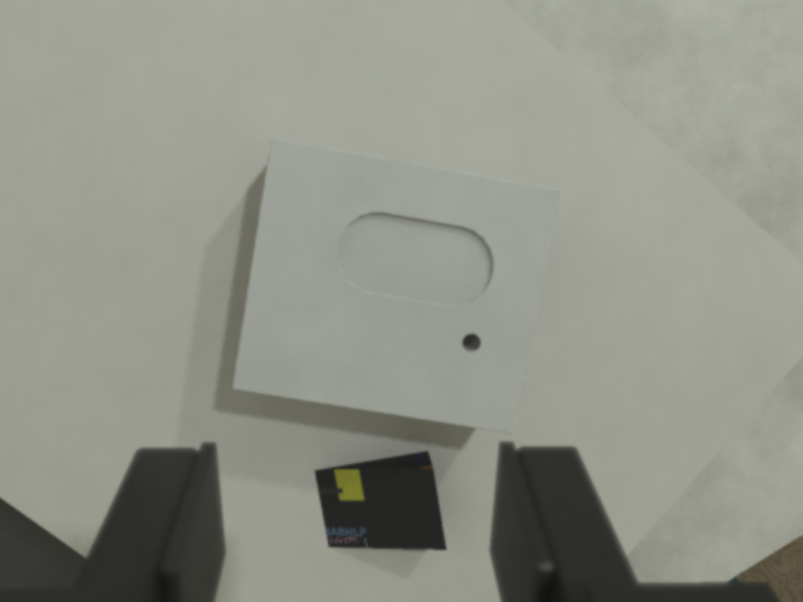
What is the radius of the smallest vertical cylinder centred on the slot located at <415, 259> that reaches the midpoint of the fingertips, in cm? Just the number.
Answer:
3.4
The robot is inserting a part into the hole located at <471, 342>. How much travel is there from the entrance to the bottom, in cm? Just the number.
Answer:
1.6
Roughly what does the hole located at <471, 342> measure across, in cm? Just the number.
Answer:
0.9
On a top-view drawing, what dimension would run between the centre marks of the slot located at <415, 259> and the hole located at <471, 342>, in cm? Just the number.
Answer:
4.7
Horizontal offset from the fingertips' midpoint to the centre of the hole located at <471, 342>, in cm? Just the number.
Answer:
5.9
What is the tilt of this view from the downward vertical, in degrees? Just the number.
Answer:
9
